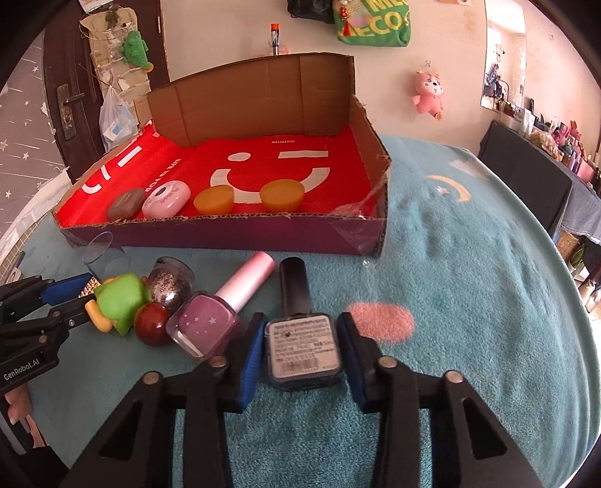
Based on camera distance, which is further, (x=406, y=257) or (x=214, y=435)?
(x=406, y=257)

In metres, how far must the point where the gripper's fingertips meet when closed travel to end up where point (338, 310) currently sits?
0.022

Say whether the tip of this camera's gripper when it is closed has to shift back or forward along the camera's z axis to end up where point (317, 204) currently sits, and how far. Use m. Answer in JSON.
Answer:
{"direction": "forward", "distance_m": 0.065}

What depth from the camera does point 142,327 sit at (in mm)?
105

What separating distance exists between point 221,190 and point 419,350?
195 mm

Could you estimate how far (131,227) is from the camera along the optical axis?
0.465 ft

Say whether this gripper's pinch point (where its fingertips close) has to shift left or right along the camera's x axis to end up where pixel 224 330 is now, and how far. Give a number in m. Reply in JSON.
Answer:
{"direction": "left", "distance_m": 0.039}

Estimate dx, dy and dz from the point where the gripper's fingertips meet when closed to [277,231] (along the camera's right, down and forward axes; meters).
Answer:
(-0.015, -0.054, 0.009)

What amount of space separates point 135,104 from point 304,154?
1.041 feet

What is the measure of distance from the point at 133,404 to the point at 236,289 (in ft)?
0.281

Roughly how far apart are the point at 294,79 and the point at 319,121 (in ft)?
0.257

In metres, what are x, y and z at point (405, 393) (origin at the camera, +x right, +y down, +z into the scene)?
(0.033, 0.043, 0.059)

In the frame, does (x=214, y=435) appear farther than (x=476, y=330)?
No

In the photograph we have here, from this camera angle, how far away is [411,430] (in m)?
0.045

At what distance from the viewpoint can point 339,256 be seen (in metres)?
0.159

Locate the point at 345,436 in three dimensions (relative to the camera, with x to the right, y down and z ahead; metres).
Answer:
(0.021, 0.081, 0.082)

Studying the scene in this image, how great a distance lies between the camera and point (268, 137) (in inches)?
12.98

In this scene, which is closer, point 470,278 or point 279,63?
point 470,278

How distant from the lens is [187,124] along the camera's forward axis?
0.315 metres

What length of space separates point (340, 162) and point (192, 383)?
0.843ft

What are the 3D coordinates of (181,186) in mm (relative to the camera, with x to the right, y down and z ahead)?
(-116, -72, 192)

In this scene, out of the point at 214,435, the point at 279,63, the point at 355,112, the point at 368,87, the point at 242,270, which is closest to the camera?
the point at 214,435

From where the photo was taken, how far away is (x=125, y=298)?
10.8 cm

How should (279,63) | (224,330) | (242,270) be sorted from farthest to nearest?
(279,63) > (242,270) > (224,330)

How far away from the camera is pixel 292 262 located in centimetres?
13.7

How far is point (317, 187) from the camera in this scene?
215mm
